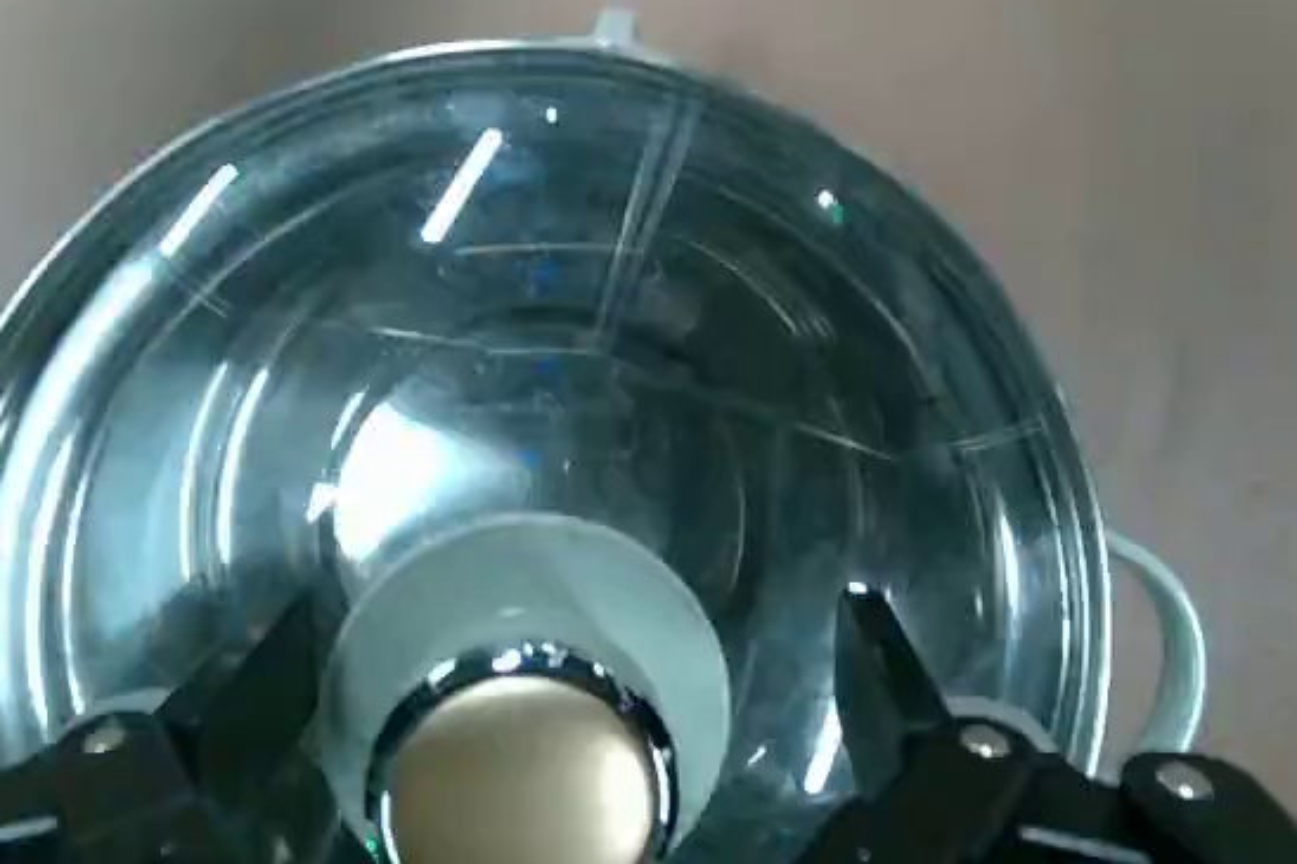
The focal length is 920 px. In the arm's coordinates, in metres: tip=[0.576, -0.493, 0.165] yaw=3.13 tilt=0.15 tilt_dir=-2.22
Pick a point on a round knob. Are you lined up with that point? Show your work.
Round knob: at (521, 770)
Spot straight below the gripper: (580, 609)
Offset right in the image ≈ -0.009 m
Offset up in the image ≈ -0.011 m
Image right, in the arm's axes = (cos(yaw), sin(yaw)) = (cos(3.13), sin(3.13)) = (-1.000, 0.012)
Image up, in the arm's axes = (-sin(yaw), cos(yaw)) = (-0.012, -1.000)
Move = offset right * image right + offset up * image up = -0.009 * (-1.000, 0.012) + (-0.011) * (-0.012, -1.000) = (0.009, 0.011) m
Target = tip + move = (0.576, -0.493) + (0.009, 0.011) = (0.585, -0.482) m
Distance to move = sqrt(0.009^2 + 0.011^2) = 0.014 m
Lined up (within 0.02 m)? 0.014 < 0.02, so yes
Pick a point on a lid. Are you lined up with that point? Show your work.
Lid: at (443, 287)
Spot straight below the gripper: (580, 609)
Offset right in the image ≈ -0.030 m
Offset up in the image ≈ 0.057 m
Image right, in the arm's axes = (cos(yaw), sin(yaw)) = (cos(3.13), sin(3.13)) = (-1.000, 0.012)
Image up, in the arm's axes = (-sin(yaw), cos(yaw)) = (-0.012, -1.000)
Move = offset right * image right + offset up * image up = -0.030 * (-1.000, 0.012) + 0.057 * (-0.012, -1.000) = (0.029, -0.057) m
Target = tip + move = (0.576, -0.493) + (0.029, -0.057) = (0.605, -0.550) m
Distance to move = sqrt(0.029^2 + (-0.057)^2) = 0.064 m
Lined up (within 0.02 m)? 0.064 >= 0.02, so no
